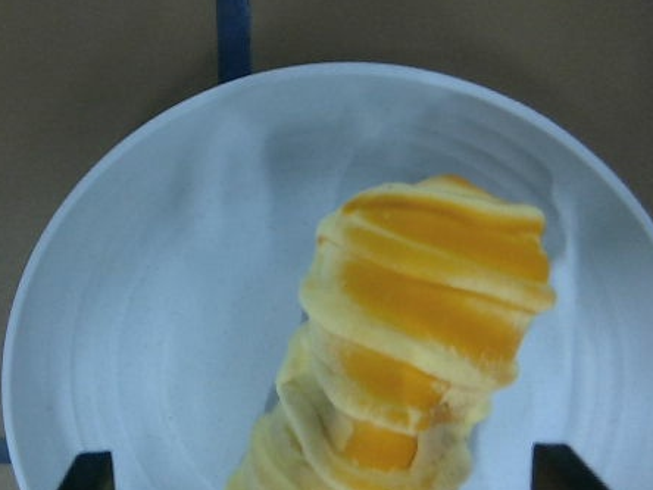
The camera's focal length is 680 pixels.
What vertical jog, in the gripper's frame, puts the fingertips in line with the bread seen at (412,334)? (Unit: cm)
Up 3.1 centimeters.

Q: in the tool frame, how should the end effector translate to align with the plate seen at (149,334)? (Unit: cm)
Left 5.0 centimeters / up 1.5 centimeters.

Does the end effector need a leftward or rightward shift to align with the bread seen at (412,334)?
Right.

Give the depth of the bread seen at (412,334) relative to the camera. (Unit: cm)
Around 15.9 centimeters.

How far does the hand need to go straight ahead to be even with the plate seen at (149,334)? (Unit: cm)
Around 5.7 centimeters.

